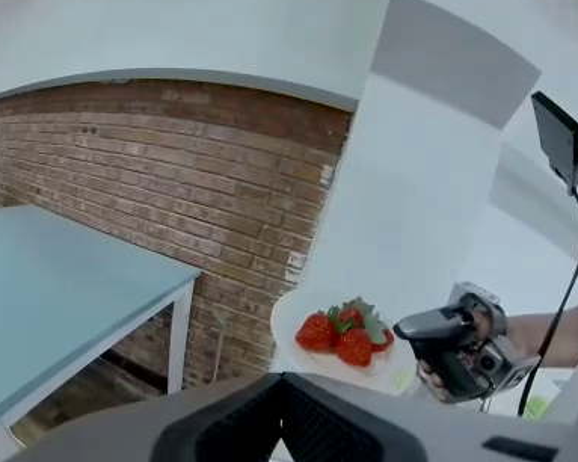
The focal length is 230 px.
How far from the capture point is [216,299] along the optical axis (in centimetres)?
82.5

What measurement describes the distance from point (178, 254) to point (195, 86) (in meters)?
0.632

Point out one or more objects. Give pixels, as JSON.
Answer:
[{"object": "plate", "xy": [287, 319]}]

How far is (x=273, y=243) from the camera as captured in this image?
30.91 inches

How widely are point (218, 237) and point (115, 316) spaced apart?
0.443 m

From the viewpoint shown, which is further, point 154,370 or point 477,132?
point 154,370

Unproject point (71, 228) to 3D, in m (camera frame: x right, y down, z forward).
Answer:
(-0.938, -0.043, 0.764)

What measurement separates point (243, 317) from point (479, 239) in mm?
870

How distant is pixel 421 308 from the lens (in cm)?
55.9

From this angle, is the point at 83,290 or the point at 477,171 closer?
the point at 83,290

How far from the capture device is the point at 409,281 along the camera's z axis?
0.556 meters

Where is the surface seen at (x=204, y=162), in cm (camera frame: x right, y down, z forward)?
(-29.6, -24.9, 77.7)

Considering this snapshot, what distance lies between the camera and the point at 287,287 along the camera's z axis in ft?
2.613

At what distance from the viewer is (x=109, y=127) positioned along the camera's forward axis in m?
0.797

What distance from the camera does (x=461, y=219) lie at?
531 mm

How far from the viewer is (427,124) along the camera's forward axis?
515mm

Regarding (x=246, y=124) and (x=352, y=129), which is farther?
(x=246, y=124)

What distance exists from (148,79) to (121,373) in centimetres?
141.4
